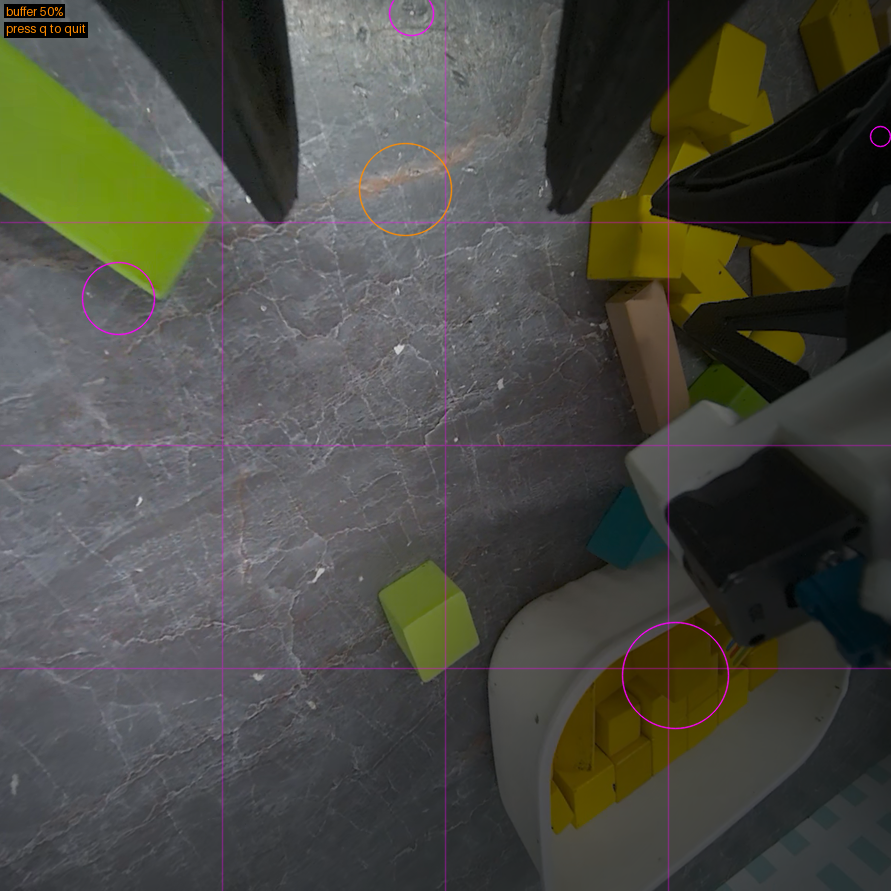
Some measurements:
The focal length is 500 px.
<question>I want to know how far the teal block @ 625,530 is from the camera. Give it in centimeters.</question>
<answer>about 26.7 cm</answer>
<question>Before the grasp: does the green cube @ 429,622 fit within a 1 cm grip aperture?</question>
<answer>no</answer>
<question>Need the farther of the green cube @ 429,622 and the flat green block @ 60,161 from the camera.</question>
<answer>the green cube</answer>
